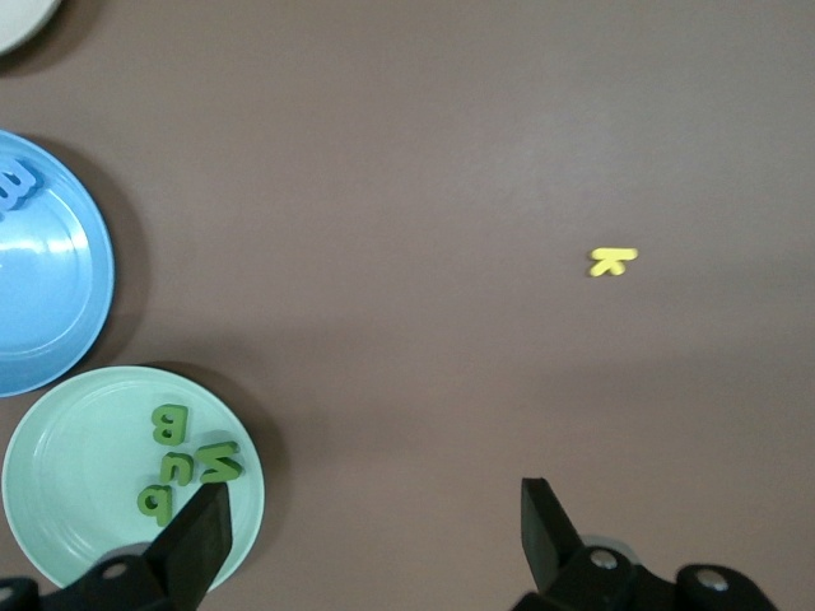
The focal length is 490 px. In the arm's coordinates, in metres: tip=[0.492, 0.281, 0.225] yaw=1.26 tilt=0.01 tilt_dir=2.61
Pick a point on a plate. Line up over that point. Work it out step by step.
Plate: at (77, 446)
Where the gripper would land: (393, 352)
Gap right in the picture: about -0.254 m
Gap up in the picture: about -0.071 m
Picture right, in the arm's axes = (cos(yaw), sin(yaw)) = (cos(1.26), sin(1.26)) = (0.306, 0.952)
Picture up, in the arm's axes = (-sin(yaw), cos(yaw)) = (-0.952, 0.306)
Move = gap right * picture right + gap up * picture up = -0.254 * (0.306, 0.952) + (-0.071) * (-0.952, 0.306) = (-0.010, -0.264) m
New position = tip + move = (0.492, 0.281) + (-0.010, -0.264) = (0.482, 0.017) m
Distance to move = sqrt((-0.010)^2 + (-0.264)^2) = 0.264 m
Already lined up (within 0.02 m)? 0.264 >= 0.02, so no
